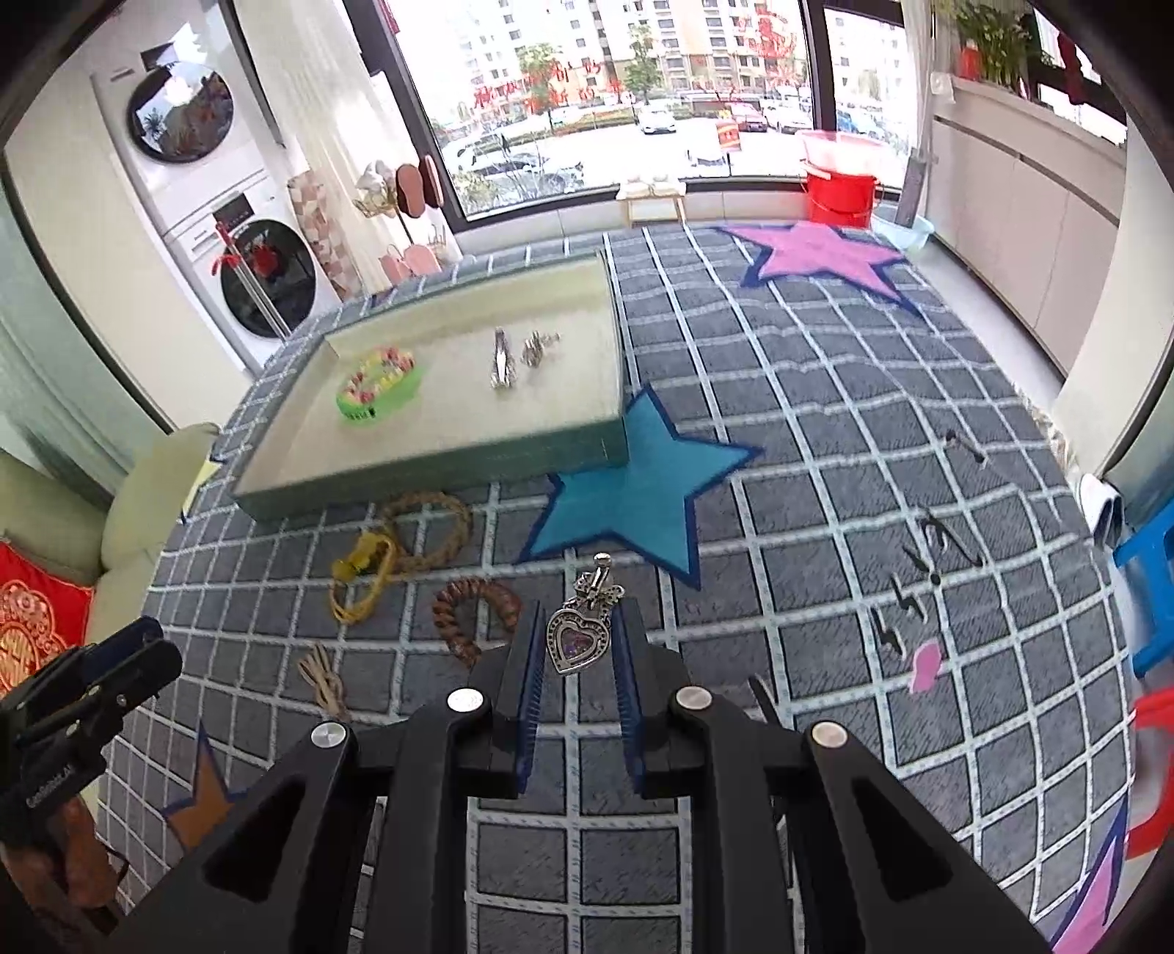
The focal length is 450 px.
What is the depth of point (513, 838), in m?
0.144
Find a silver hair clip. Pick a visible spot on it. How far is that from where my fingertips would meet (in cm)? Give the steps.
Where the fingertips would meet: at (578, 625), depth ≈ 12.9 cm
Silver hair clip: at (577, 630), depth ≈ 12.8 cm
Ahead = object depth - fingertip depth = 12.8 - 12.9 = -0.1 cm
Right of the fingertips ≈ -0.1 cm
Down from the fingertips ≈ 0.1 cm
Straight-line distance = sqrt(ahead^2 + right^2 + down^2) = sqrt((-0.1)^2 + (-0.1)^2 + 0.1^2) = 0.2 cm
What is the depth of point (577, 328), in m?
0.329
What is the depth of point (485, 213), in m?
1.805
